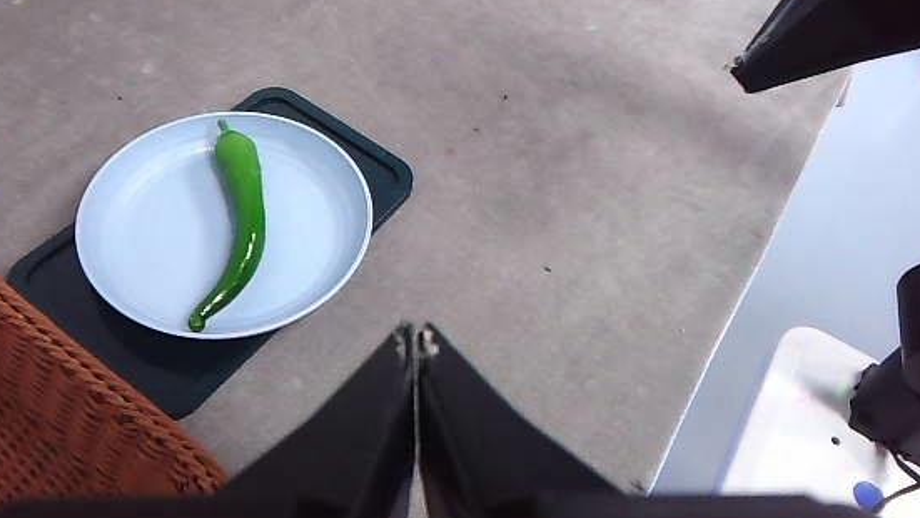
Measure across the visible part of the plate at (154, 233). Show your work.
True span ~ 20.3 cm
Edge pixels: (75, 225), (371, 225)
Apparent span = 371 - 75 = 296 px
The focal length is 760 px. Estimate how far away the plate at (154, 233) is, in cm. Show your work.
Depth = focal length * true span / apparent span = 760 * 20.3 / 296 = 52.1 cm
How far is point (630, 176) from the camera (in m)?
0.644
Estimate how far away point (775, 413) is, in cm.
52.9
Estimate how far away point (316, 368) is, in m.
0.496
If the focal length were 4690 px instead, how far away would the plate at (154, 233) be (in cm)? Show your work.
Depth = focal length * true span / apparent span = 4690 * 20.3 / 296 = 321.6 cm
